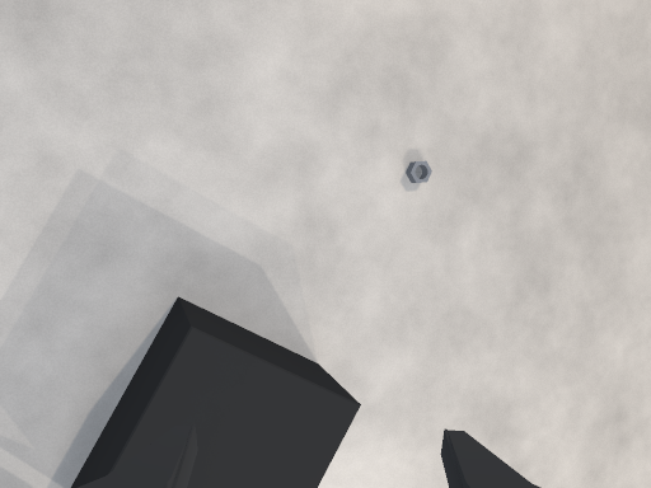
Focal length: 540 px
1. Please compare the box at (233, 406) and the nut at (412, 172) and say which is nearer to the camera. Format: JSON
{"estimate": "box"}
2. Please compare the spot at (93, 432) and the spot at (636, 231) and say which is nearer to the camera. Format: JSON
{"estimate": "spot at (93, 432)"}
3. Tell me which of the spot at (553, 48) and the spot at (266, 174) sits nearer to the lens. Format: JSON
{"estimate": "spot at (266, 174)"}
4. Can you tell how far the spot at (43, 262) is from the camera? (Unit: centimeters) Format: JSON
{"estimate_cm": 27}
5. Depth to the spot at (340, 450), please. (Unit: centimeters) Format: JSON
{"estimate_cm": 33}
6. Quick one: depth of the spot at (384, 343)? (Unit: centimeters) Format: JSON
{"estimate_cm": 34}
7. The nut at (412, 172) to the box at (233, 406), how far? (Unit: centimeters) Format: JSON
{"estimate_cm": 17}
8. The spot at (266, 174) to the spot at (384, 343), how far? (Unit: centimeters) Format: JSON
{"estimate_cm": 13}
